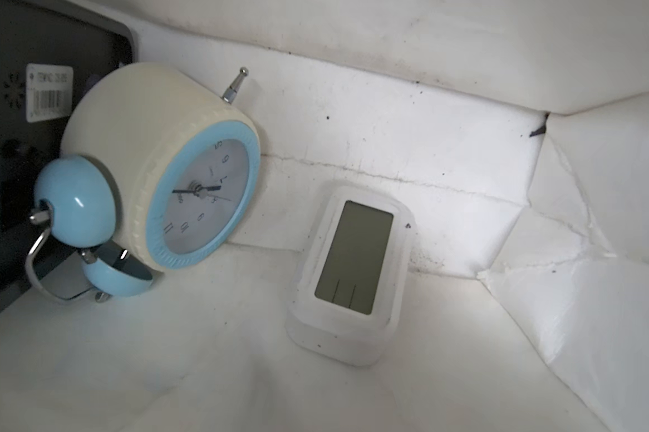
Say the depth of the digital display. [millimeters] No need to be exact. Leave out the unit. 186
Say the depth of the twin-bell alarm clock. [millimeters] No need to be exact. Leave out the unit. 146
Before I do anything, I need to know how wide the digital display is. [millimeters] No need to be exact. Leave out the unit. 28
How much is the width of the twin-bell alarm clock? [millimeters] No need to be exact. Leave out the unit. 98
Can you estimate how far the twin-bell alarm clock near [145, 190] is from the digital display near [349, 278]? [millimeters] No need to be exact. Leave out the unit. 99
